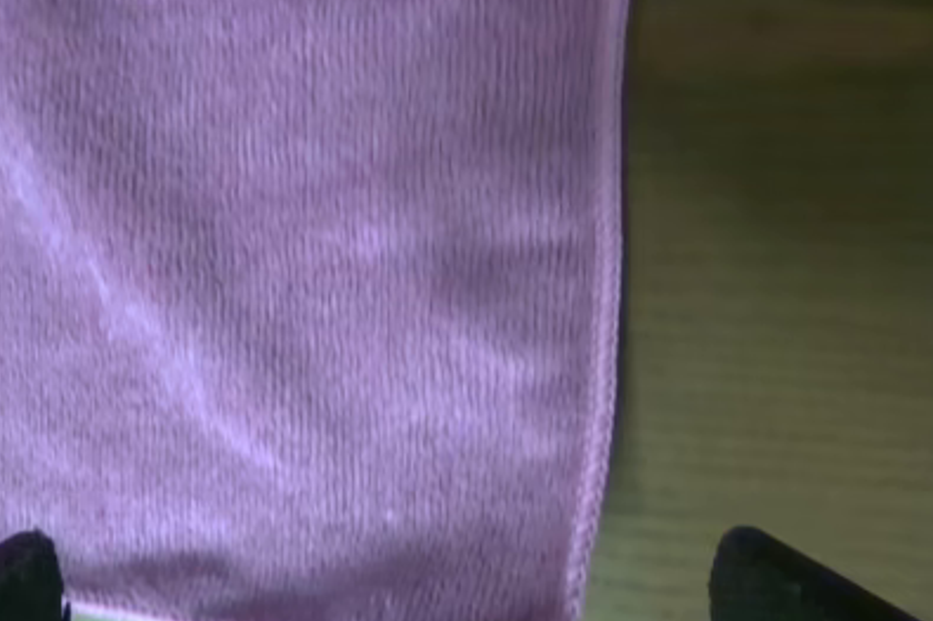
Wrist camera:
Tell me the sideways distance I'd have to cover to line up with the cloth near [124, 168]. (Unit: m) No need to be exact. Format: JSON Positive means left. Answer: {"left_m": 0.06}
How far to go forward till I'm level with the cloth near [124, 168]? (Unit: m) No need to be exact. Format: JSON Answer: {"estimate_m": 0.09}
